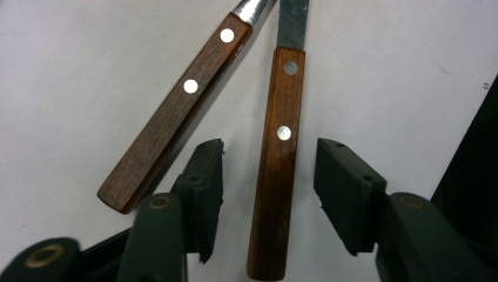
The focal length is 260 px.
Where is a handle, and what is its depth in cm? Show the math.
Location: (267, 257)
Edge pixels: (260, 162), (294, 166)
Size in pixels = √((294 - 260)² + (166 - 162)²) = 34 px
Physical size ≈ 1.4 cm
Distance from the camera = focal length × physical size / size in pixels = 260 × 1.4 / 34 = 10.7 cm
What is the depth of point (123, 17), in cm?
12.0
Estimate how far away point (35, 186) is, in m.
0.116
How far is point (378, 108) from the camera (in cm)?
11.7
